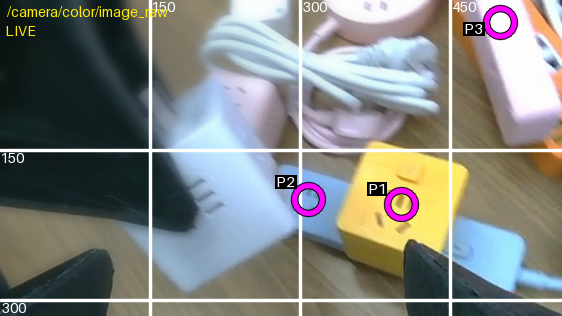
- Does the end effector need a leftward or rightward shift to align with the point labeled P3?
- right
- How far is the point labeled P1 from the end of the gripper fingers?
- 15.1 cm
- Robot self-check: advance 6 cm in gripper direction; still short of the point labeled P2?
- yes
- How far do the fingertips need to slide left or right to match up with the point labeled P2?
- 3.1 cm right
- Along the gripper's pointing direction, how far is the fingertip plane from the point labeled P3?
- 20.7 cm
